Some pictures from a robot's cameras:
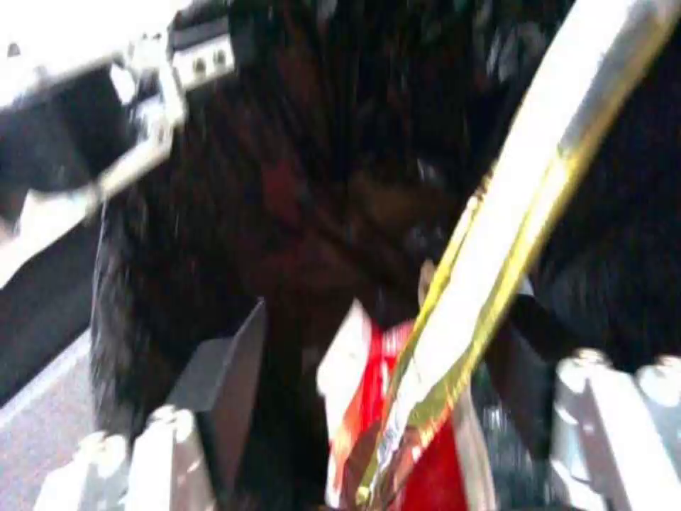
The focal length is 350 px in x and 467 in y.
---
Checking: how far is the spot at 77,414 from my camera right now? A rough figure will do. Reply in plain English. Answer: Looks like 510 mm.
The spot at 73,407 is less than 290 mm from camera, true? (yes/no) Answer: No.
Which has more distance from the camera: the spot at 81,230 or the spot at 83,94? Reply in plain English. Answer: The spot at 81,230 lies farther out.
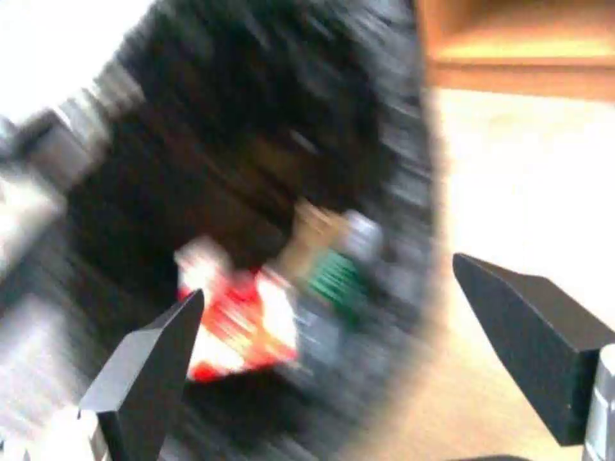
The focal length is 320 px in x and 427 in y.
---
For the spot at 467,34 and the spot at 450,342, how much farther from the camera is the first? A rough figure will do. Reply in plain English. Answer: Depth difference is 295 mm.
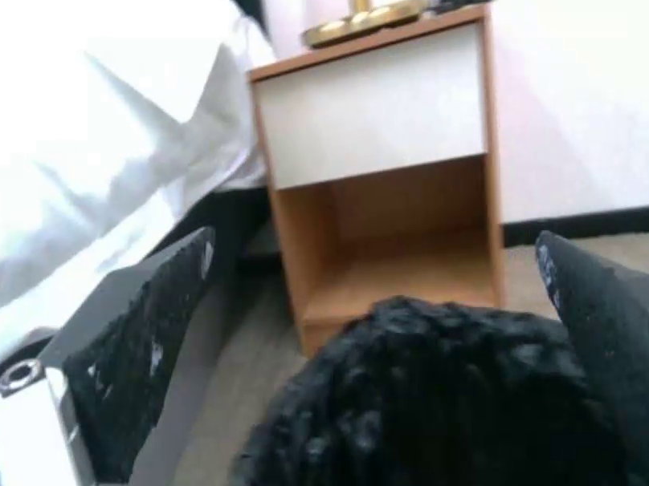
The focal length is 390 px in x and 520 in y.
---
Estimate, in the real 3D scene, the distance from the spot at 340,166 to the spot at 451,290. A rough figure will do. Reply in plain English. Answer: I get 273 mm.
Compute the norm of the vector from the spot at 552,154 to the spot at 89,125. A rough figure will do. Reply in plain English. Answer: The distance is about 874 mm.
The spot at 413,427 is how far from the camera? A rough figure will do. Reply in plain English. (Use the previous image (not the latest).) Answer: 398 mm.
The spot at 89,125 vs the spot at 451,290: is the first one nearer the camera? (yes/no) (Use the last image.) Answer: Yes.
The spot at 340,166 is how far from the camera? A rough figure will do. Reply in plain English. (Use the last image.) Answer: About 666 mm.
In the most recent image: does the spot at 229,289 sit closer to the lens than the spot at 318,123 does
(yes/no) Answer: No.
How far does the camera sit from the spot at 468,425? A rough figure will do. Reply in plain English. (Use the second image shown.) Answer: About 363 mm from the camera.
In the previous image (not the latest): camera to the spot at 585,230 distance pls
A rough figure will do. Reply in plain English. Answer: The spot at 585,230 sits about 420 mm away.
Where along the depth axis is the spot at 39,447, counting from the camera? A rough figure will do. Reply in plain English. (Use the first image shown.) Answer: 496 mm from the camera.
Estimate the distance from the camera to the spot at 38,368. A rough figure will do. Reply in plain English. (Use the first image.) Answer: Around 492 mm.
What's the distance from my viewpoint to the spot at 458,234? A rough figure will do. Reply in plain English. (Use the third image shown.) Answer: Roughly 885 mm from the viewpoint.
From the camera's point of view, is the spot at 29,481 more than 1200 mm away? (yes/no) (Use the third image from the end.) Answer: No.
